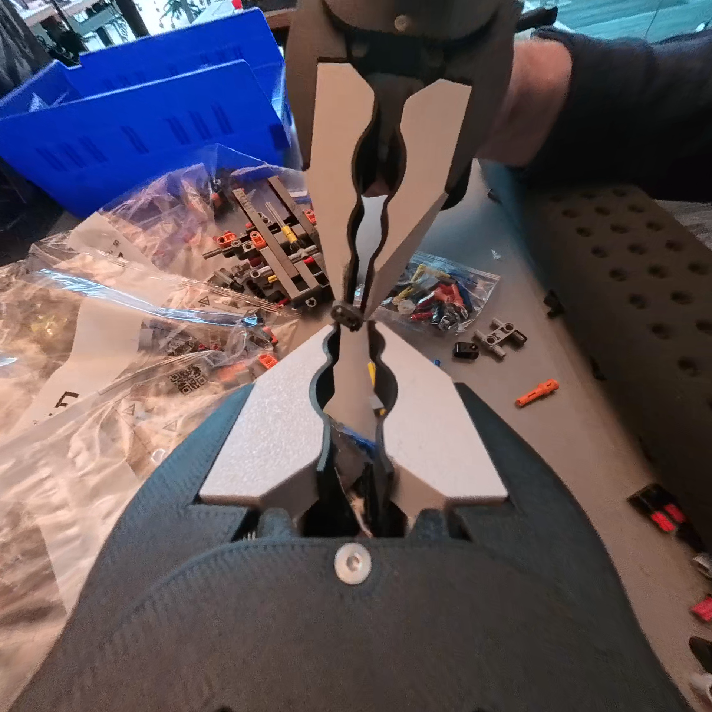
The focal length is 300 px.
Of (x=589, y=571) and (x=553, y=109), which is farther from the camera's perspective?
(x=553, y=109)

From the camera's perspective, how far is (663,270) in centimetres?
18.2

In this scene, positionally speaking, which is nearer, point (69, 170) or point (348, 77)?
point (348, 77)

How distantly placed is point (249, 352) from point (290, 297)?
0.056 meters

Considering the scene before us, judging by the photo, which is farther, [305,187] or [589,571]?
[305,187]

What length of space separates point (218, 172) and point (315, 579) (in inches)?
12.41

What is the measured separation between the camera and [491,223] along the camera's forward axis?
0.259m

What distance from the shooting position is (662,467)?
5.46 inches

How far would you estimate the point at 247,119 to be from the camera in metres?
0.299

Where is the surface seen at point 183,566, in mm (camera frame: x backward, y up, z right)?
(-49, -35, -28)

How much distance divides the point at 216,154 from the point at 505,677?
0.336 m

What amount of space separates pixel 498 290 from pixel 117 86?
1.874 ft

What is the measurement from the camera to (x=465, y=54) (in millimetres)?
118

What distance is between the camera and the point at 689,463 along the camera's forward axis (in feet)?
0.430

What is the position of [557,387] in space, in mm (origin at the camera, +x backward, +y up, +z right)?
(-171, -18, 115)

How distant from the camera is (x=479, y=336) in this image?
0.196m

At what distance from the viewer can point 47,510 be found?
13.5 cm

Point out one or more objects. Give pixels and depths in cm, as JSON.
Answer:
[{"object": "orange pin", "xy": [536, 392], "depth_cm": 17.1}, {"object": "grey desk", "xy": [481, 246], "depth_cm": 24.5}]
